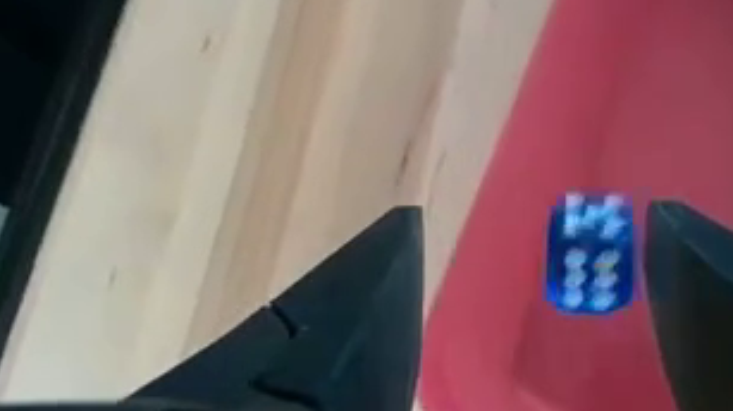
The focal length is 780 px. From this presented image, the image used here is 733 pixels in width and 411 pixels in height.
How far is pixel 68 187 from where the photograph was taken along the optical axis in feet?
1.035

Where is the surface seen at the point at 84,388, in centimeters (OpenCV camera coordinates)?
(-9.6, 6.2, 29.6)

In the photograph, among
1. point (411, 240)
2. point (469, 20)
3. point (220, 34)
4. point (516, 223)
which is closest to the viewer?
point (411, 240)

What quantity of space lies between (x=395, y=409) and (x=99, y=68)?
26.7 centimetres

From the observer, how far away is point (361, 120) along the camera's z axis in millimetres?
275

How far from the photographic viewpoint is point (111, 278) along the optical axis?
301 millimetres

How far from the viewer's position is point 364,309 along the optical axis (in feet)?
0.250

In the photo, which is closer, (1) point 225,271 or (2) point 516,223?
(2) point 516,223

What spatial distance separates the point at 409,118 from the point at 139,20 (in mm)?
124

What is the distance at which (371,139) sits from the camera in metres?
0.273

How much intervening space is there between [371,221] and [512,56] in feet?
0.240

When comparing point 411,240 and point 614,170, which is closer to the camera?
point 411,240

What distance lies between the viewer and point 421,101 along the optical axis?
0.268 m

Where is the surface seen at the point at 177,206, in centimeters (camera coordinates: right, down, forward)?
(-6.7, -0.1, 29.6)

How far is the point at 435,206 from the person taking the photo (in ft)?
0.852

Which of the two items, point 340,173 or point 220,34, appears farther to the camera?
point 220,34

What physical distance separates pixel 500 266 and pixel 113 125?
0.170 m

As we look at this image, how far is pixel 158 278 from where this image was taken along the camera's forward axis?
0.293 meters

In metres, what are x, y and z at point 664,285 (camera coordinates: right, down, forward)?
(0.037, 0.010, 0.095)

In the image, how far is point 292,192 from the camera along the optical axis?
0.280m

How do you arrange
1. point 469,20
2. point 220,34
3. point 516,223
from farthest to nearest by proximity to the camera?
point 220,34 > point 469,20 > point 516,223

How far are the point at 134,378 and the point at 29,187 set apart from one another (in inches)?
3.55
